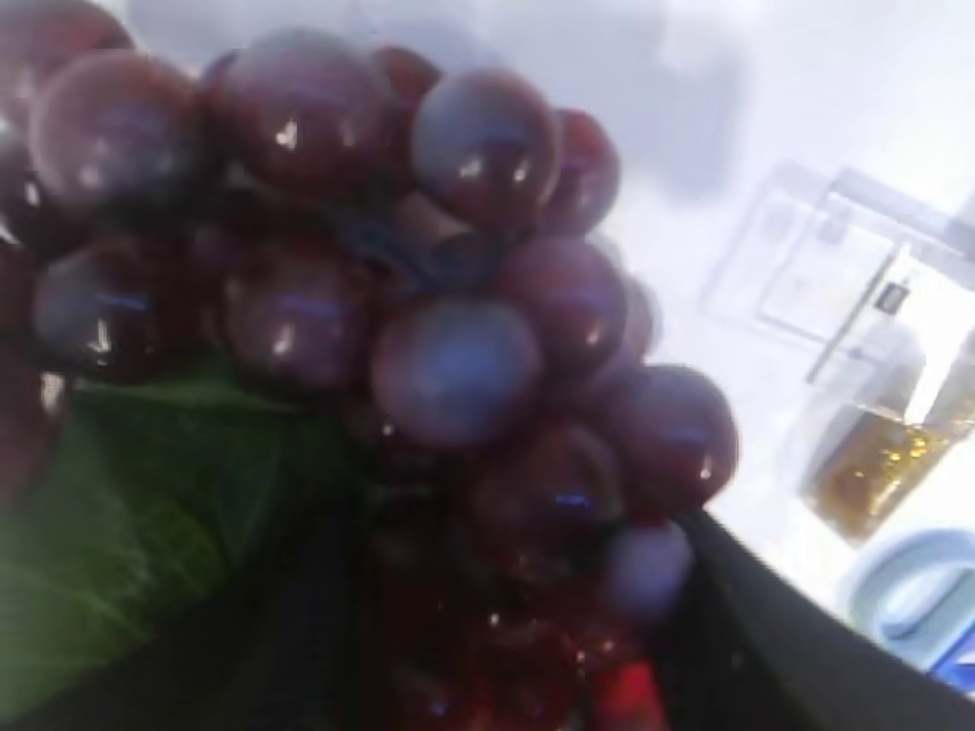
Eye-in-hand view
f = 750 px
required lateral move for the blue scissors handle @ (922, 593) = Right.
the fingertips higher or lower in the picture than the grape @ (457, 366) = Lower.
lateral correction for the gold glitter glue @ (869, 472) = Right.
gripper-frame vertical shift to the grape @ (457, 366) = Up by 0.041 m.
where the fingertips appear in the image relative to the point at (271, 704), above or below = Above.
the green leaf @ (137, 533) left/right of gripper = Left.
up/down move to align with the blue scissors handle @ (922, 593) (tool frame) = Down by 0.048 m.
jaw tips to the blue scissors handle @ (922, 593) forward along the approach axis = 0.046 m.
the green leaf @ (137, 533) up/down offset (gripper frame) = Up by 0.018 m.
